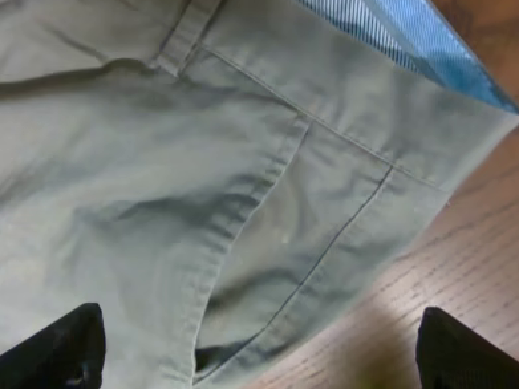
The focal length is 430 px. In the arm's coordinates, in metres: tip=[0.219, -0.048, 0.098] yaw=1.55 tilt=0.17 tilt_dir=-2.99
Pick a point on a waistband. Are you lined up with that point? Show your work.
Waistband: at (432, 130)
Spot straight below the gripper: (269, 196)
Gap right in the image ≈ 0.070 m
Gap up in the image ≈ 0.032 m
Image right, in the arm's axes = (cos(yaw), sin(yaw)) = (cos(1.55), sin(1.55)) = (0.021, 1.000)
Image up, in the arm's axes = (-sin(yaw), cos(yaw)) = (-1.000, 0.021)
Move = gap right * image right + gap up * image up = 0.070 * (0.021, 1.000) + 0.032 * (-1.000, 0.021) = (-0.031, 0.071) m
New position = tip + move = (0.219, -0.048) + (-0.031, 0.071) = (0.188, 0.023) m
Length of the move = sqrt((-0.031)^2 + 0.071^2) = 0.077 m
Lined up (within 0.02 m)? 0.077 >= 0.02, so no
